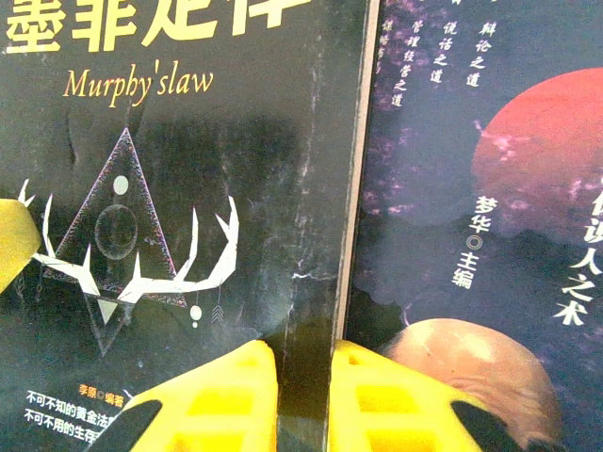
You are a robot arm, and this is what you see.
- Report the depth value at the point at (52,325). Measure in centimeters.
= 12.0
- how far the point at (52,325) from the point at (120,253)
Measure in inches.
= 1.6
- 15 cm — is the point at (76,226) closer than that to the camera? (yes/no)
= yes
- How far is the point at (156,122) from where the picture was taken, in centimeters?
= 10.3
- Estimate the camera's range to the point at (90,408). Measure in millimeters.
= 114
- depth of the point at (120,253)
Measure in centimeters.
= 10.8
